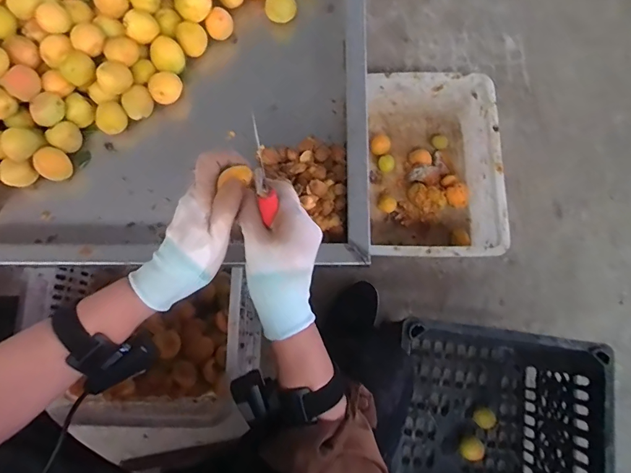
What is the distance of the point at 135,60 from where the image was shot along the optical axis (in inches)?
22.14

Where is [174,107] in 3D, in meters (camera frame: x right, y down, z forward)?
(-0.209, -0.190, 0.616)

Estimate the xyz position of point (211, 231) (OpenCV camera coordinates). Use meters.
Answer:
(-0.094, -0.005, 0.377)

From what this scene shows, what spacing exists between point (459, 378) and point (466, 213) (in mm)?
346

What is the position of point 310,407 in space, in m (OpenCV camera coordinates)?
(-0.005, 0.156, 0.381)

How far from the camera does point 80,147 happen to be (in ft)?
1.906

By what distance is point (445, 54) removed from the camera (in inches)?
40.65

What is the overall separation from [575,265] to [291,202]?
0.702 meters

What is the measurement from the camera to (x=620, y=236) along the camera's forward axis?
80.4cm

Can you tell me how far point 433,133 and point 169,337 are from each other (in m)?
0.722

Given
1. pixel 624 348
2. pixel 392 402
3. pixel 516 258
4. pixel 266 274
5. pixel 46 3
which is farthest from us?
pixel 516 258

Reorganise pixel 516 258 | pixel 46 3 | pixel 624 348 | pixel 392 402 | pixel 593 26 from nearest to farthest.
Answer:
pixel 392 402
pixel 46 3
pixel 624 348
pixel 516 258
pixel 593 26

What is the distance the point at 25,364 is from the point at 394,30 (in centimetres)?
100.5

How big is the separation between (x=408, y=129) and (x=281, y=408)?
807mm

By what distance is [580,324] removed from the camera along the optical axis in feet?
2.902

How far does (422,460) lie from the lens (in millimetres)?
782

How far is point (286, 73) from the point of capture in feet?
2.047

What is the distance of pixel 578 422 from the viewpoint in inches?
24.33

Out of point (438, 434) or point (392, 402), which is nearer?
point (392, 402)

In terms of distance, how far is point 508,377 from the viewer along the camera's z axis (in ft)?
2.629

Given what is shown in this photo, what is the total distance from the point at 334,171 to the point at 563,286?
22.73 inches

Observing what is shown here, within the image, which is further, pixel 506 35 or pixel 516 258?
pixel 506 35

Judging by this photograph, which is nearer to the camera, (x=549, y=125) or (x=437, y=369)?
(x=437, y=369)
